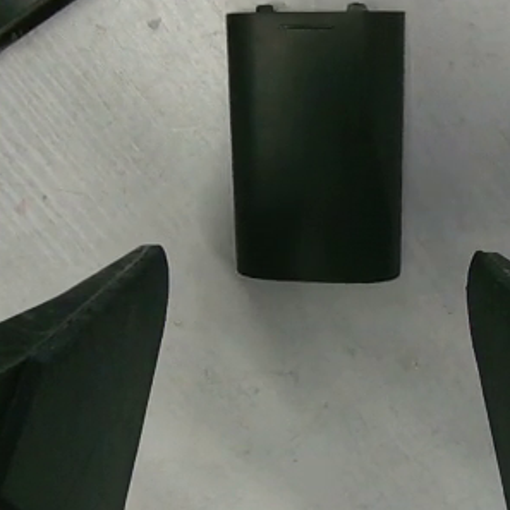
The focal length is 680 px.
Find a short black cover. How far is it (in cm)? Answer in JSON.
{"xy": [315, 143], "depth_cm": 15.0}
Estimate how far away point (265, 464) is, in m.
0.19
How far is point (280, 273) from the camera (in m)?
0.16
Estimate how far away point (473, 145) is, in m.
0.15
